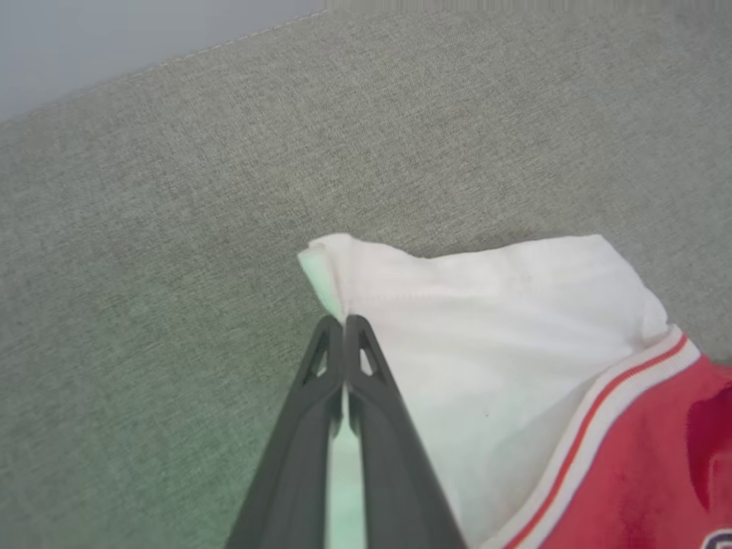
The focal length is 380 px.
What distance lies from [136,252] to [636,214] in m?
0.241

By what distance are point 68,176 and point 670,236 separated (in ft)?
0.953

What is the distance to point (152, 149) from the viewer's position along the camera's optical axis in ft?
0.505

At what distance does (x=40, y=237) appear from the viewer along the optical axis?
0.462 feet

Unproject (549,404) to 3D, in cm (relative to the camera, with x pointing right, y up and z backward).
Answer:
(7.4, -5.2, -15.4)

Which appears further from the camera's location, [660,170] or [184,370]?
[660,170]

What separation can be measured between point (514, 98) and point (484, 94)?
1.7cm

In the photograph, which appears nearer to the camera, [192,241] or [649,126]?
[192,241]

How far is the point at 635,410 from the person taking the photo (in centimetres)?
14.7

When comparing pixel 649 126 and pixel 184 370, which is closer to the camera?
pixel 184 370

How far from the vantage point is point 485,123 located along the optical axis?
0.618 feet

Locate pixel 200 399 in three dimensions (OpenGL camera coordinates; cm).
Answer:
(-6.4, -4.9, -14.3)

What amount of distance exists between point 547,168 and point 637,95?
86 millimetres

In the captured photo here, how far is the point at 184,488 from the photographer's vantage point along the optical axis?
0.137 meters

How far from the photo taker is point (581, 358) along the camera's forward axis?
159 millimetres

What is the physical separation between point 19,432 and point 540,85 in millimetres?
283

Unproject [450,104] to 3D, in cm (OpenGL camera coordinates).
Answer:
(4.2, 8.5, -18.6)

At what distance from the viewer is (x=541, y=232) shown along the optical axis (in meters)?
0.184

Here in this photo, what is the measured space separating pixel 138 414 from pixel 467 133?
7.47 inches

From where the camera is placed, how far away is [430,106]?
0.182m

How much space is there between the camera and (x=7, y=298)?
135 millimetres
